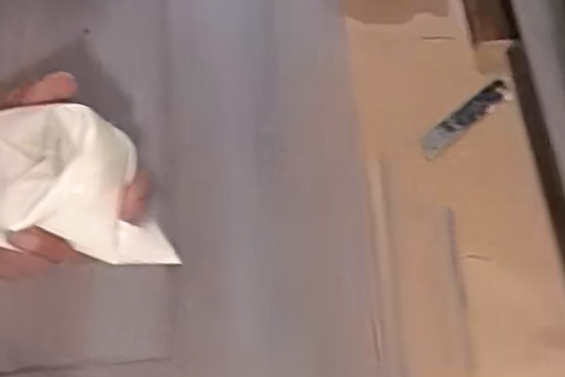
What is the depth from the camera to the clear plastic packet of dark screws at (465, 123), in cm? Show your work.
Opposite edges: (422, 151), (507, 83)
True span parallel to the image plane ≈ 8.3 cm
Span in the image = √((507 − 422)² + (151 − 83)²) = 109 px
Focal length ≈ 710 px
Depth = focal length × true span / span in the image = 710 × 8.3 / 109 = 54.1 cm
